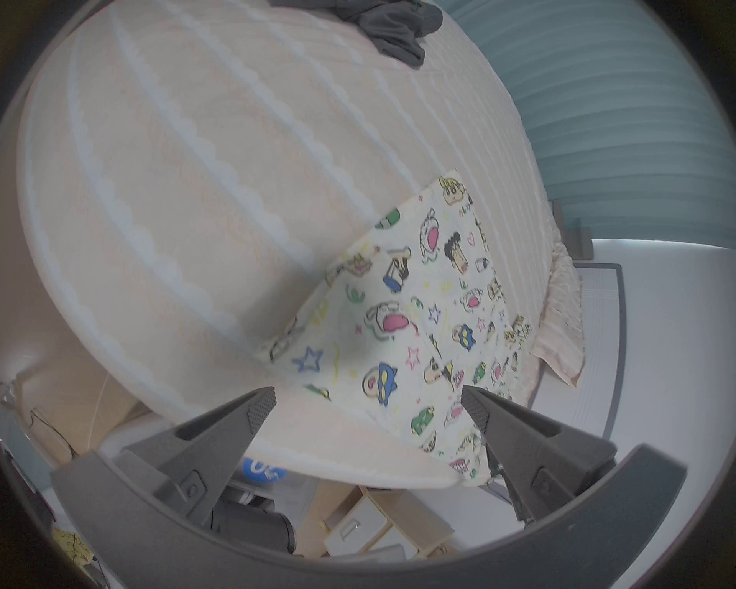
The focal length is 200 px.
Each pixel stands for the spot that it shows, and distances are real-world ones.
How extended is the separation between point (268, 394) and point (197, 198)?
0.140 m

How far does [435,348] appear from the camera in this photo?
0.244m

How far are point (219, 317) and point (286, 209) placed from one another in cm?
9.5

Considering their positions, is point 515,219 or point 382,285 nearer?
point 382,285

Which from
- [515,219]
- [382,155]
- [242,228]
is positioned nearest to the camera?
[242,228]

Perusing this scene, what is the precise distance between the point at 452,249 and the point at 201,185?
0.925 ft

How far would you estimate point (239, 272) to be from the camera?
12.8 cm

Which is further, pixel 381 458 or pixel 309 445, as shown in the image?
pixel 381 458

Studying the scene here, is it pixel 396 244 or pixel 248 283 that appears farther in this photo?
pixel 396 244

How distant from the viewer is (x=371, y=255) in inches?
7.18

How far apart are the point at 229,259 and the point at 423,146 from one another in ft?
0.870

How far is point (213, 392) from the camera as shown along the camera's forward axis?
11.9cm

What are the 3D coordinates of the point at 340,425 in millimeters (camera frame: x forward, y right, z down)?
(180, -27, 134)

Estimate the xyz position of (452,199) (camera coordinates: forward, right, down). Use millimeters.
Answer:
(250, 120, -134)

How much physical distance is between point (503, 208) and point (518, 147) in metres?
0.435

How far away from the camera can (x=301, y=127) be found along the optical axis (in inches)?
5.55

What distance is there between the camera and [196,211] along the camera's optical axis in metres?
0.107

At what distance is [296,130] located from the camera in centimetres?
13.9

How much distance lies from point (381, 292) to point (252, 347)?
122 mm

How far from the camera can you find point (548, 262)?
27.49 inches

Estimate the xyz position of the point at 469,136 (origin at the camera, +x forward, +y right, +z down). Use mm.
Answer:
(293, 196, -305)

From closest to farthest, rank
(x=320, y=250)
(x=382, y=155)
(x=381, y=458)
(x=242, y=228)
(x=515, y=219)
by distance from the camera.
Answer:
1. (x=242, y=228)
2. (x=320, y=250)
3. (x=382, y=155)
4. (x=381, y=458)
5. (x=515, y=219)

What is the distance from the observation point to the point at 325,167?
0.157m
